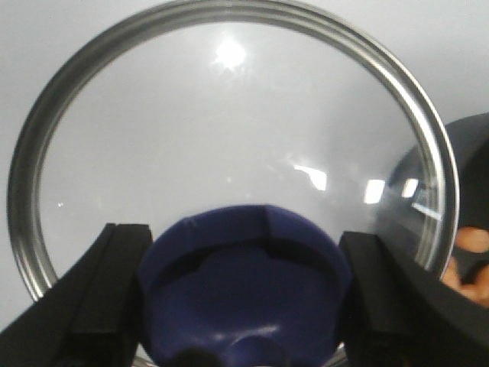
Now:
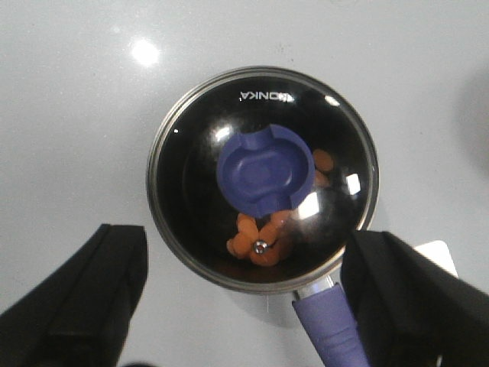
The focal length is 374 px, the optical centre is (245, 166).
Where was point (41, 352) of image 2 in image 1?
on the gripper
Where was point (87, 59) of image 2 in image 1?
out of view
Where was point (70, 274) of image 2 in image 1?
on the gripper
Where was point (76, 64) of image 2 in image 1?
out of view
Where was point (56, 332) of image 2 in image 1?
on the gripper
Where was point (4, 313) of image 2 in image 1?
on the gripper
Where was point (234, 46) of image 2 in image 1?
out of view
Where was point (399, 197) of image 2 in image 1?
out of view
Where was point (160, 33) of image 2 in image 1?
out of view
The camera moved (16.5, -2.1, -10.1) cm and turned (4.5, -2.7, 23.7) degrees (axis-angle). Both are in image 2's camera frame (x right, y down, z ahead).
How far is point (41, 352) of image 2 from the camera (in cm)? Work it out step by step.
Match in image 1: it moves with the camera, so can't triangulate
Depth ≈ 6.7 cm
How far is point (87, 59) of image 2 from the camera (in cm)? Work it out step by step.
Match in image 1: out of view, so can't triangulate
Depth ≈ 38.7 cm
